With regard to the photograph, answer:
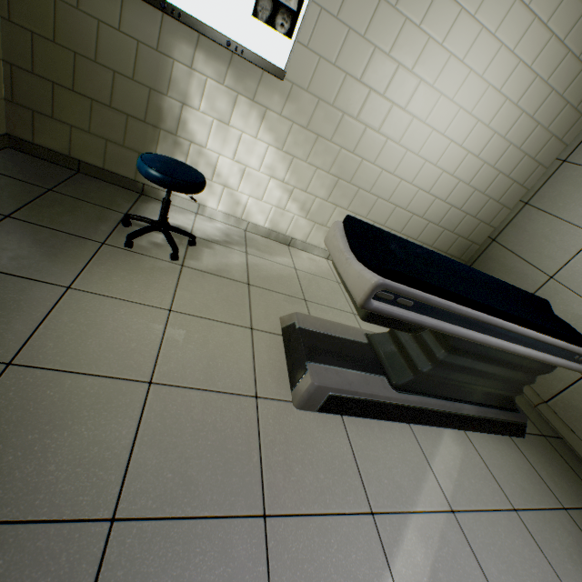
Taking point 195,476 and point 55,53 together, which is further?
point 55,53

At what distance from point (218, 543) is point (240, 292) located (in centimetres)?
144

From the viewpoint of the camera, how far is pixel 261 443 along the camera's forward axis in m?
1.29

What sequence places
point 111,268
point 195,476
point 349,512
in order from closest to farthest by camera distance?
point 195,476 → point 349,512 → point 111,268

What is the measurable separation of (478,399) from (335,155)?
2.35 m

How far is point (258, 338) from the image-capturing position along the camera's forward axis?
182 centimetres

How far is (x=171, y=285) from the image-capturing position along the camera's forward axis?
6.10 feet

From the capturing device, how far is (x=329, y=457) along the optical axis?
4.52 feet

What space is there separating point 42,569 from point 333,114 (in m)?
3.07

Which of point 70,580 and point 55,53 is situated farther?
point 55,53

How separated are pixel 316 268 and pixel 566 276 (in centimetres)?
237

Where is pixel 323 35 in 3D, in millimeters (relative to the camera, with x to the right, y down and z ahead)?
(247, -1960, 2229)

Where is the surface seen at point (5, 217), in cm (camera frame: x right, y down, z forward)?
(-167, -43, 170)

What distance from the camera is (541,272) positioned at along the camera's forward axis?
2.97 m

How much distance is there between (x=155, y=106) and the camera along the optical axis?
233 cm

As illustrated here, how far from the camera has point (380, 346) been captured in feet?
6.67

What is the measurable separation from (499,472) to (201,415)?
1.86m

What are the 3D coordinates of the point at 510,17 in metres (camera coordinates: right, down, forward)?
(1.77, -2.20, 2.34)

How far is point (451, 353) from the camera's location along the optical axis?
1709mm

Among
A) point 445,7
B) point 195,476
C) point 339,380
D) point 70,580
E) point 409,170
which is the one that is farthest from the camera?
point 409,170

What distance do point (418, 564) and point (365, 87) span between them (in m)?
3.11

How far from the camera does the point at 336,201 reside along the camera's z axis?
9.94 ft

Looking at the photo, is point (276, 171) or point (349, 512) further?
point (276, 171)
